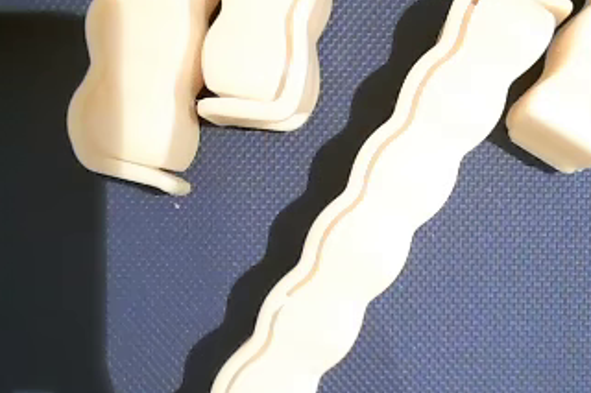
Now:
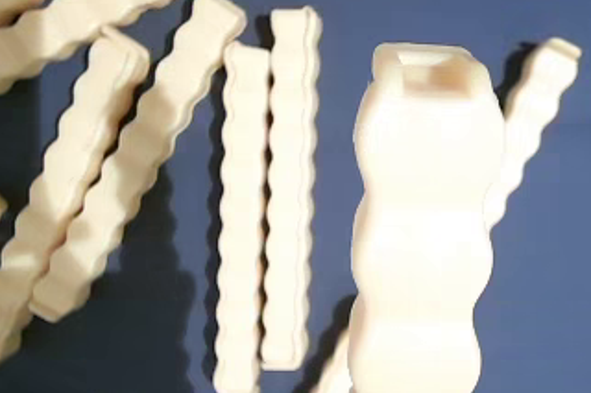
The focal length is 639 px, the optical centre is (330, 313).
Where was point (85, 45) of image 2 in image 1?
out of view
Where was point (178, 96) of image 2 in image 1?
out of view
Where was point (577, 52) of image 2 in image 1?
out of view
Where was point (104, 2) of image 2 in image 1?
out of view
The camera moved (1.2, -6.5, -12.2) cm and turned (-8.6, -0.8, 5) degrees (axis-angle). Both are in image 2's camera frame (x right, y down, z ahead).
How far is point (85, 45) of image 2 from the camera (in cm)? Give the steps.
Match in image 1: out of view, so can't triangulate
Depth by eye ≈ 17.4 cm
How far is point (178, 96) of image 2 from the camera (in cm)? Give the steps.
Match in image 1: out of view, so can't triangulate
Depth by eye ≈ 16.7 cm
